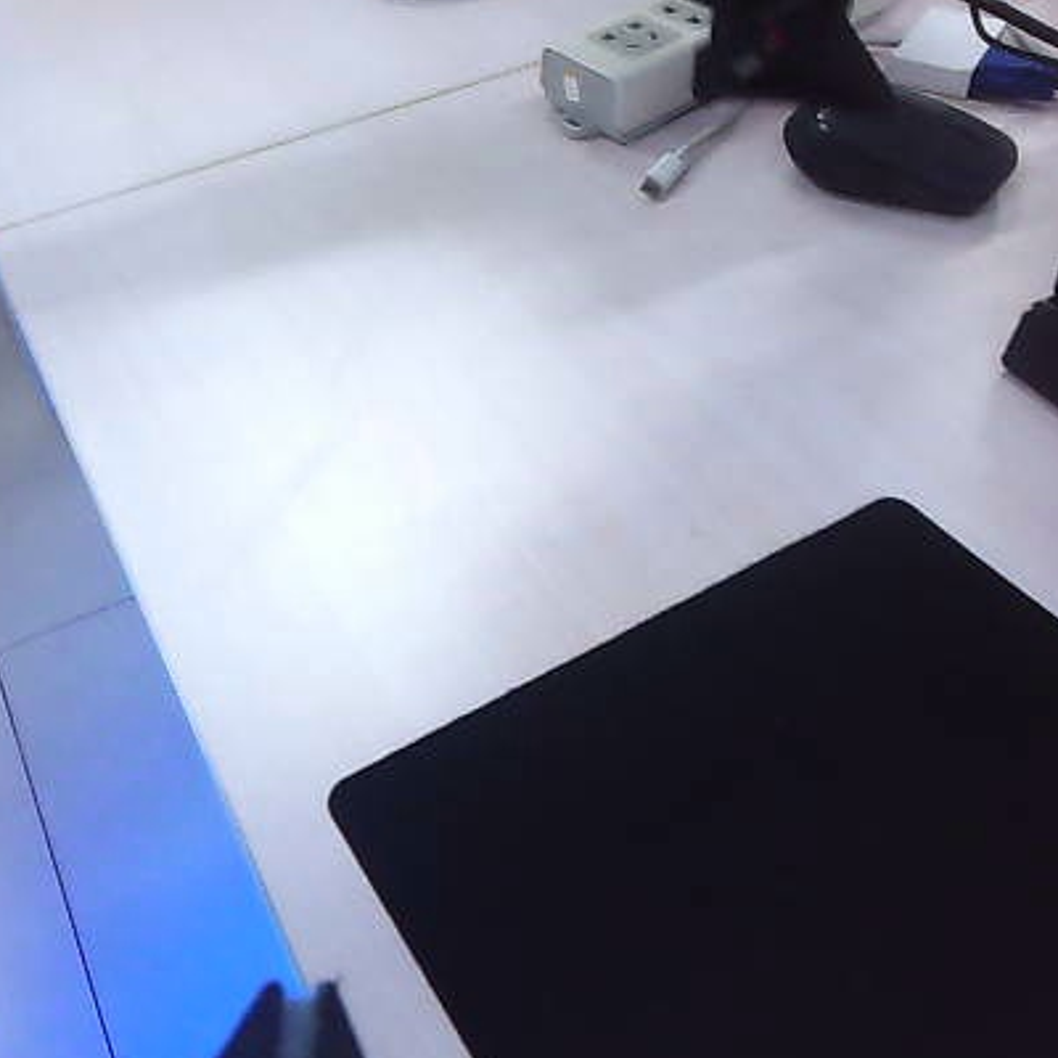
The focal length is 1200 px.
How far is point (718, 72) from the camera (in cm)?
41.6
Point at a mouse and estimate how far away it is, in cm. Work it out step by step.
Position in the image: (913, 154)
Edge pixels: (787, 129), (1013, 170)
Span in pixels = sqrt((1013 - 787)**2 + (170 - 129)**2) = 230 px
True span ~ 9.5 cm
Distance from the camera = focal length * true span / span in pixels = 1200 * 9.5 / 230 = 49.6 cm
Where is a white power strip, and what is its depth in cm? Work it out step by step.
Position in the image: (620, 78)
Edge pixels: (614, 23), (657, 125)
Span in pixels = sqrt((657 - 614)**2 + (125 - 23)**2) = 111 px
True span ~ 5.6 cm
Distance from the camera = focal length * true span / span in pixels = 1200 * 5.6 / 111 = 60.5 cm
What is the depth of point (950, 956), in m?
0.304
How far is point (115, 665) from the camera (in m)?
1.371
